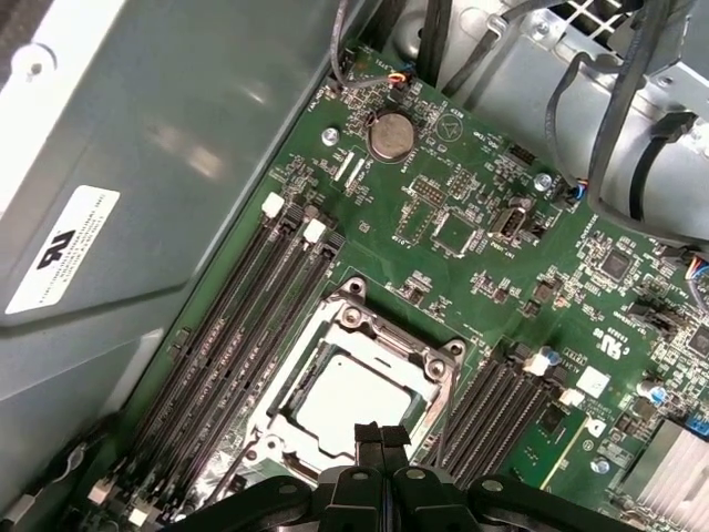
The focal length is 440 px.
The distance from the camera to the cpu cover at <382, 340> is 20.1 centimeters.
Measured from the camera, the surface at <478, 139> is 20.3 centimeters away.
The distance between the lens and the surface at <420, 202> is 20.3 centimeters.
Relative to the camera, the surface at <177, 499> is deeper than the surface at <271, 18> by 8.2 centimeters.
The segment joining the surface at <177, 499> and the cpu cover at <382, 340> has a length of 12.2 centimeters.
